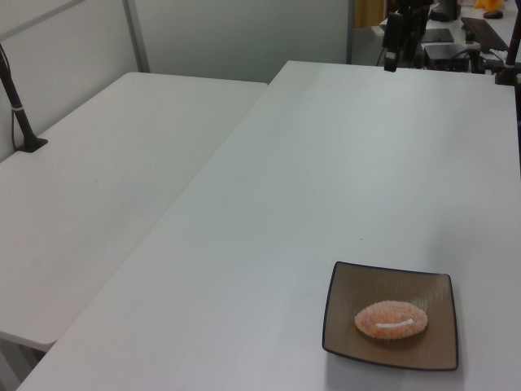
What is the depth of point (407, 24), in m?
0.881
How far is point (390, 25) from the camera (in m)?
0.863
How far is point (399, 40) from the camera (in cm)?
87.3
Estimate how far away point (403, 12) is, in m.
0.873
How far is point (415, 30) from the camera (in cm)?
94.1
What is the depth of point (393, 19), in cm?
85.7
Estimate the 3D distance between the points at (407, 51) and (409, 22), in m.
0.097
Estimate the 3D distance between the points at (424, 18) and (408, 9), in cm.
9.9
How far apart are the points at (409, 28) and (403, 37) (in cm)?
2.0
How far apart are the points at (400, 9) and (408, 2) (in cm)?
1.7
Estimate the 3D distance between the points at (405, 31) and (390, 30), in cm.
4.6
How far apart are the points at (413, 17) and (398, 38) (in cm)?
6.1
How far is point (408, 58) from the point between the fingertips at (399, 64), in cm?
4.3
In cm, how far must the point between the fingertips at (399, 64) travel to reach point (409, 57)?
4.4
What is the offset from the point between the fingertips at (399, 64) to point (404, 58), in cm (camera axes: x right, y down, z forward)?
2.0, -2.1, 3.2
